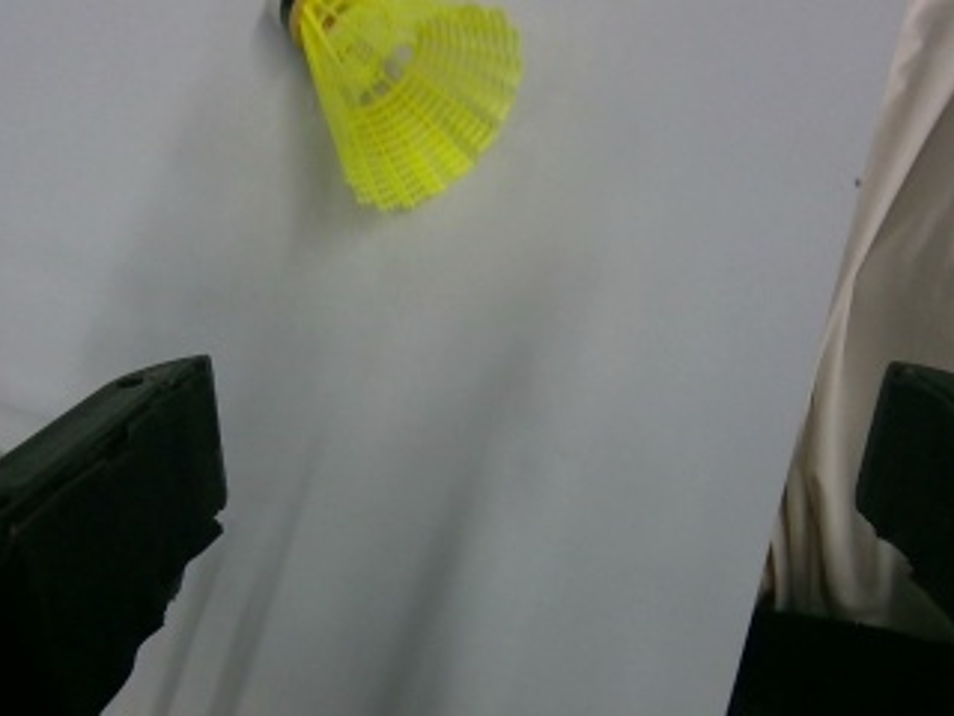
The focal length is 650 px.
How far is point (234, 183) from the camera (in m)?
0.211
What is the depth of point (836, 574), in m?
0.234
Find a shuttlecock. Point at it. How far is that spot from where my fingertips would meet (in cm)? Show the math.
Where the fingertips would meet: at (537, 369), depth ≈ 11.2 cm
Shuttlecock: at (406, 96), depth ≈ 21.1 cm
Ahead = object depth - fingertip depth = 21.1 - 11.2 = 9.9 cm
Right of the fingertips ≈ -3.4 cm
Down from the fingertips ≈ -8.7 cm
Total distance = √(ahead² + right² + down²) = √(9.9² + (-3.4)² + (-8.7)²) = 13.6 cm
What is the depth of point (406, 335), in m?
0.210
